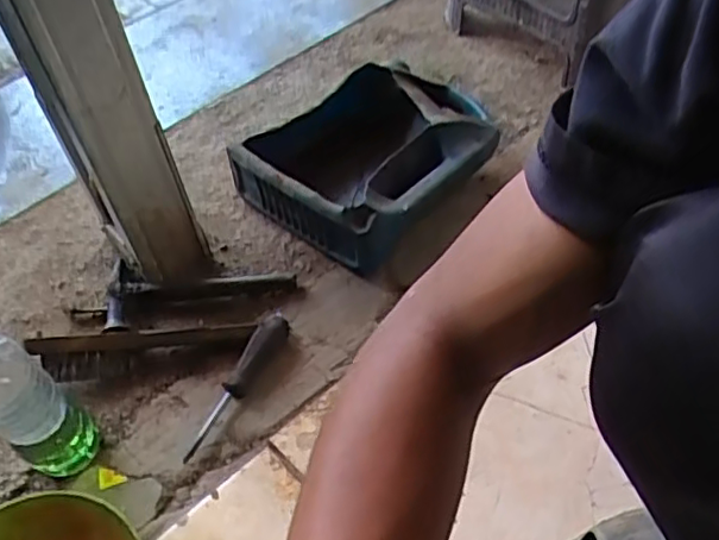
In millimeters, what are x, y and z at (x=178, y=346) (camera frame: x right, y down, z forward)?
(-191, 81, 745)

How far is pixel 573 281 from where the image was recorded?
305 mm

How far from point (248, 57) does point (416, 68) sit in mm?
228

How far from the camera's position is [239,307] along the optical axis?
0.777 meters

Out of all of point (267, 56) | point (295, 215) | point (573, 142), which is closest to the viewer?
point (573, 142)

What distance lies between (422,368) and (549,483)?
35.6 cm

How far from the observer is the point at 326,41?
0.924 metres

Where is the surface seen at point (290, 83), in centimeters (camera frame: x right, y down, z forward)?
(-9.0, -24.4, 92.4)

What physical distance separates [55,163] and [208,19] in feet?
0.993

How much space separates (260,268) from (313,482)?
0.508 m

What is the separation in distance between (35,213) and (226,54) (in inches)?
12.83

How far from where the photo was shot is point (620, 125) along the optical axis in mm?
267

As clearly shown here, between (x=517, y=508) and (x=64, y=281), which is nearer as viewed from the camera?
(x=517, y=508)

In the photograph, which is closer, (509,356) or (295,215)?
(509,356)

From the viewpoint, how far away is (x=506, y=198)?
325 mm

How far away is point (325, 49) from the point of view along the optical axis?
0.919 metres

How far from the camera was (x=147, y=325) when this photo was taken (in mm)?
760

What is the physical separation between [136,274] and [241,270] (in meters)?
0.117

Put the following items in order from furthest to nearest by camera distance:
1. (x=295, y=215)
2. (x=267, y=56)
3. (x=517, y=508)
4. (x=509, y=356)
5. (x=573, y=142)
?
(x=267, y=56)
(x=295, y=215)
(x=517, y=508)
(x=509, y=356)
(x=573, y=142)

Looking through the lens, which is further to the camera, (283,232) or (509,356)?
(283,232)

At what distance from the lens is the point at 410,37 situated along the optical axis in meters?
0.909

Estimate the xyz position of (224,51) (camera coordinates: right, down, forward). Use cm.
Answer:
(-18.0, -28.9, 93.5)

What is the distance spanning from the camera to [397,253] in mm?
757
